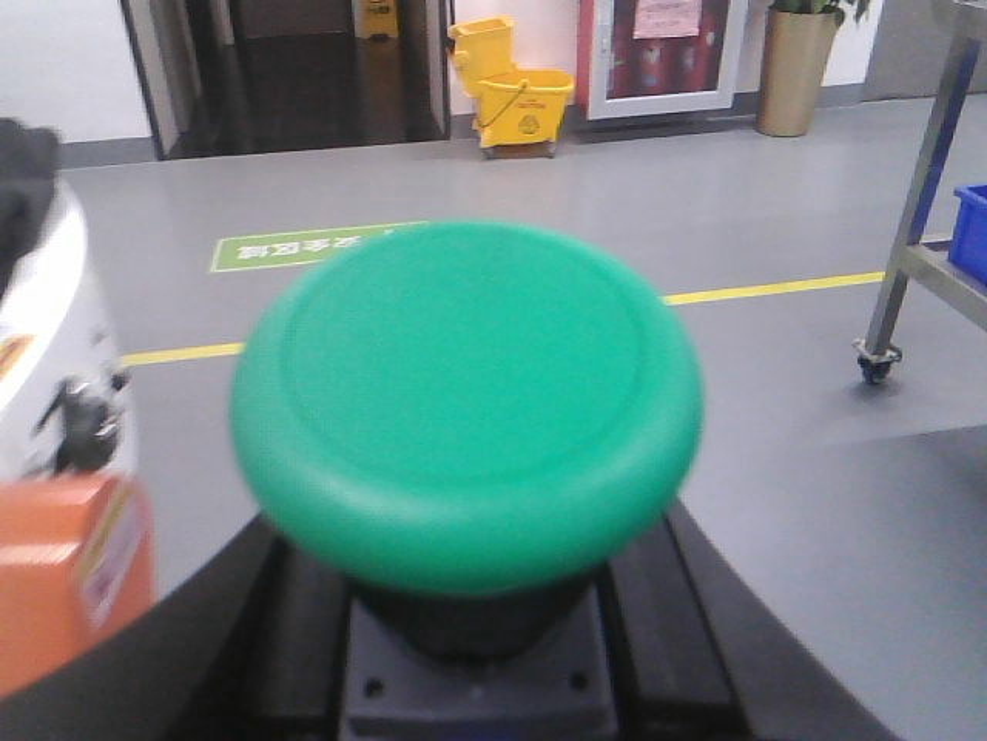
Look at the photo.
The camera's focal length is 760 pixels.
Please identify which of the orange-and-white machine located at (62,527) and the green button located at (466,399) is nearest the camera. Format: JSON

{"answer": "green button"}

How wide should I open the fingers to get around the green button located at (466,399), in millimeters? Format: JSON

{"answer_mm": 45}

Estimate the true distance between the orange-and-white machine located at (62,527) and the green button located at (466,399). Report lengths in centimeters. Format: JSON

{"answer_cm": 50.6}

